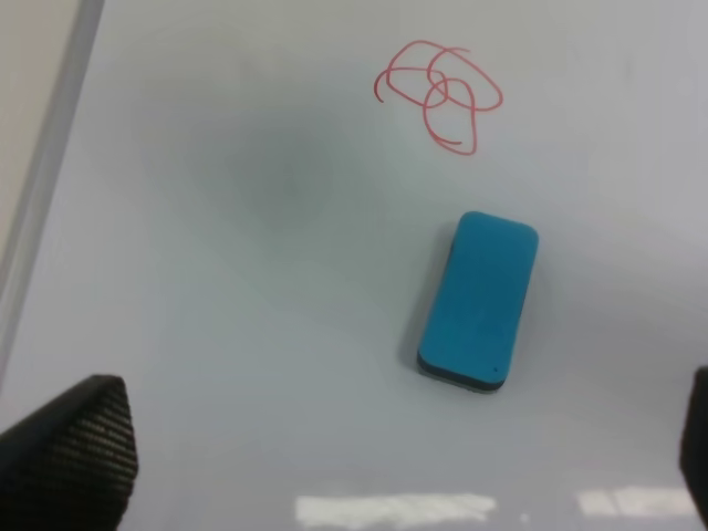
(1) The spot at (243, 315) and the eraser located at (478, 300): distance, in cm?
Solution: Estimated: 14.0 centimetres.
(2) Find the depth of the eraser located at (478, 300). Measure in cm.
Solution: Looks like 39.9 centimetres.
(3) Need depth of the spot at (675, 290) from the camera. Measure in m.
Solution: I'd say 0.422 metres.
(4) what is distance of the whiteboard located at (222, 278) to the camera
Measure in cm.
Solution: The whiteboard located at (222, 278) sits about 41.3 centimetres away.
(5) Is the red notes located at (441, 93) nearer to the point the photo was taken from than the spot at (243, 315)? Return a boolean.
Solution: false
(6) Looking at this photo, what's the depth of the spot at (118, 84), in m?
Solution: It's 0.479 metres away.
